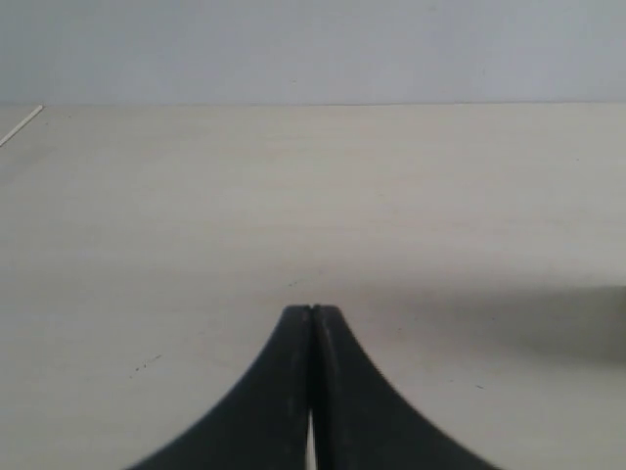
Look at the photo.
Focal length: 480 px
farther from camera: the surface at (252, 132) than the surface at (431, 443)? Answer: Yes.
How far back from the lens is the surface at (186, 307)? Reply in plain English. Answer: Roughly 14.1 inches.
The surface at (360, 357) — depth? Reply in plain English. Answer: It's about 3.6 inches away.
